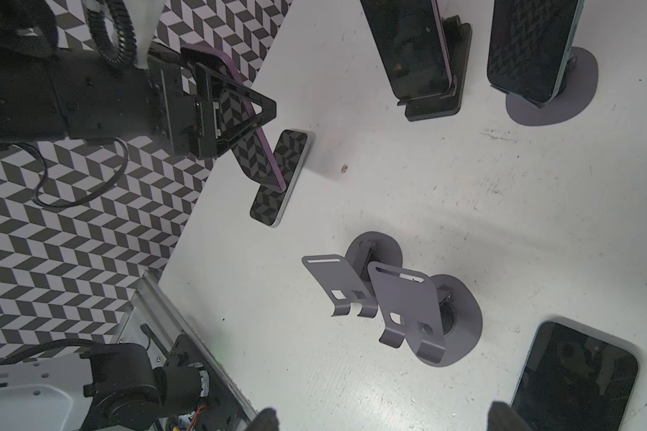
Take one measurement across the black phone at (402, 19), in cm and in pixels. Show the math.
Actual size ~ 6.7 cm
Opposite edges: (370, 28), (437, 10)
Apparent size = sqrt((437 - 370)**2 + (28 - 10)**2) = 69 px
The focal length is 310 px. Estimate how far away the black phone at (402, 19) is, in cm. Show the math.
Distance = focal length * actual size / apparent size = 310 * 6.7 / 69 = 30.1 cm
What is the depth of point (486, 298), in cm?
30.3
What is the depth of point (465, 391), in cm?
29.2
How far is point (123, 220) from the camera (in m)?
0.597
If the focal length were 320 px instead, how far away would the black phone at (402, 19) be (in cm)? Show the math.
Distance = focal length * actual size / apparent size = 320 * 6.7 / 69 = 31.1 cm
